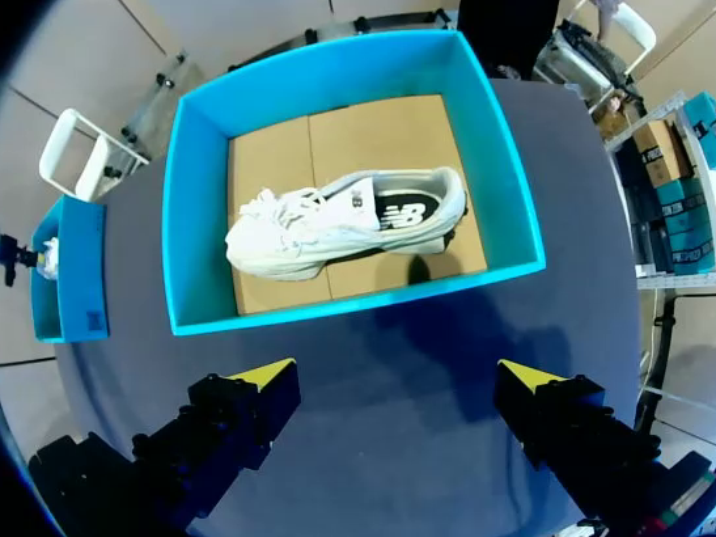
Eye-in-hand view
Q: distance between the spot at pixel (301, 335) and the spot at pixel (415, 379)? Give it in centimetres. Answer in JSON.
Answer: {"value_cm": 16.4}
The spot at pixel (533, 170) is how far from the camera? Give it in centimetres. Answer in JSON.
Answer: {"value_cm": 34.1}
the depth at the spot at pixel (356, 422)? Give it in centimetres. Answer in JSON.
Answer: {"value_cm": 34.9}
